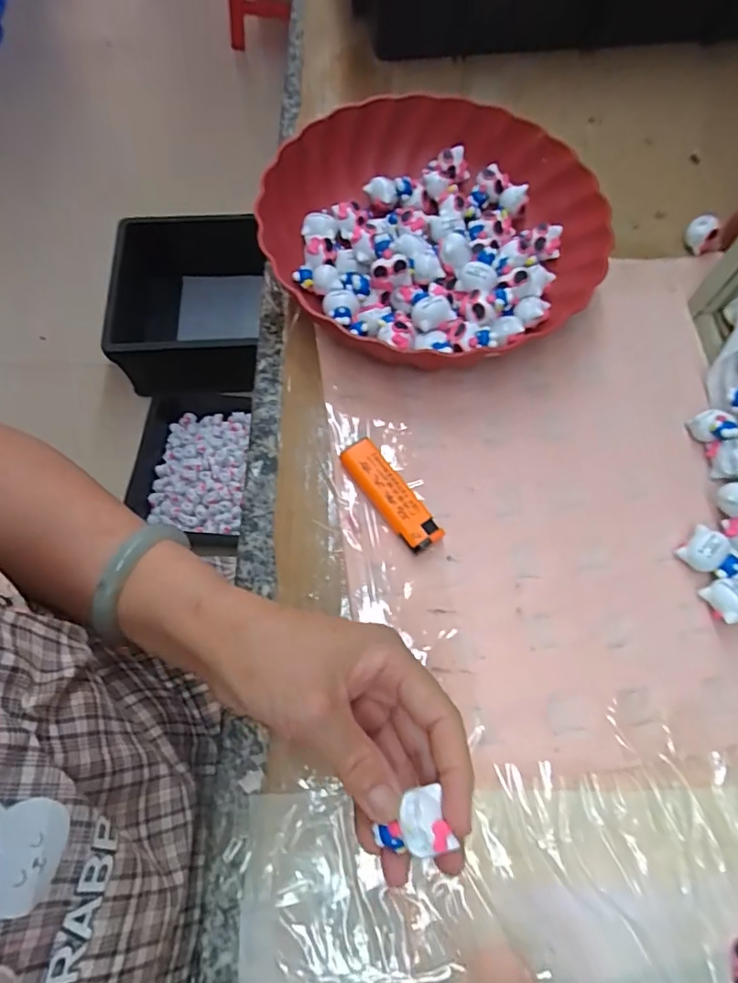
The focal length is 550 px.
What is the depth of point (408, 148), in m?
0.387
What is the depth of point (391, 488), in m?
0.335
